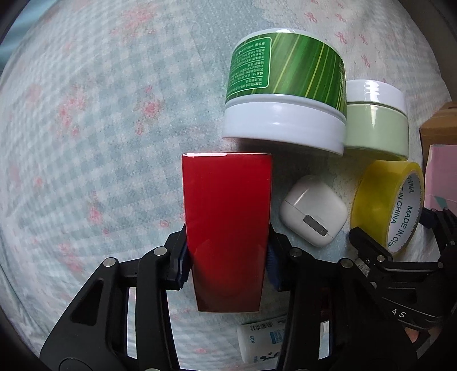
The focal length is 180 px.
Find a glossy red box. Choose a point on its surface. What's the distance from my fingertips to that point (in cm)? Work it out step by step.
Where the fingertips would meet: at (228, 220), depth ≈ 13.1 cm
Glossy red box: at (227, 188), depth ≈ 7.9 cm
Ahead = object depth - fingertip depth = 7.9 - 13.1 = -5.2 cm
Right of the fingertips ≈ 0.0 cm
Down from the fingertips ≈ -2.9 cm
Straight-line distance = √(ahead² + right² + down²) = √((-5.2)² + 0.0² + (-2.9)²) = 6.0 cm
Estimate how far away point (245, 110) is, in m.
0.068
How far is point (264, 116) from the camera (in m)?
0.063
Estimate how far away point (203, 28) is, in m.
0.106
